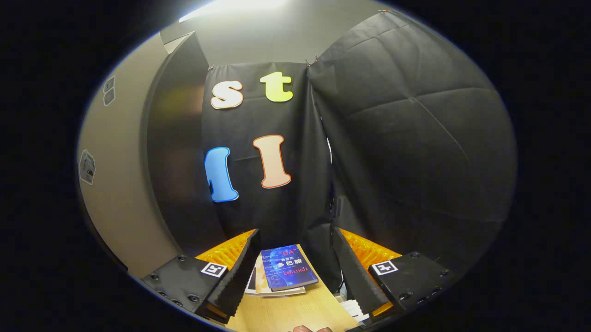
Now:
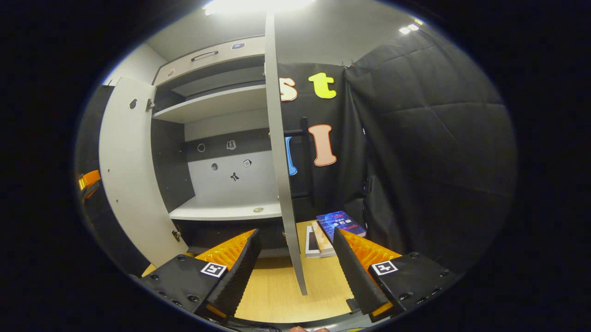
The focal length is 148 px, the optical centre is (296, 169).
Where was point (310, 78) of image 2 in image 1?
[262, 79]
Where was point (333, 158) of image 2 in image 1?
[287, 178]
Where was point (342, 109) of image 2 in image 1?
[301, 115]
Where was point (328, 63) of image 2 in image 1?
[288, 61]
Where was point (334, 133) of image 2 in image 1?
[289, 146]
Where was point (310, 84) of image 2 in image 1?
[261, 86]
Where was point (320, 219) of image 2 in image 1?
[264, 256]
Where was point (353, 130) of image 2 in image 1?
[315, 140]
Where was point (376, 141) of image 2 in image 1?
[342, 152]
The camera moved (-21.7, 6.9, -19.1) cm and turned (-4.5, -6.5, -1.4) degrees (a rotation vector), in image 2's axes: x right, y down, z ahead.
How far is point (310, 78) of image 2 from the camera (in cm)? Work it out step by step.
Same point in image 1: (262, 79)
Lens distortion: too large to triangulate
Depth by eye ≈ 91.5 cm
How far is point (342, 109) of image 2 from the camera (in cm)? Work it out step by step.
Same point in image 1: (301, 115)
Lens distortion: too large to triangulate
Depth by eye ≈ 99.7 cm
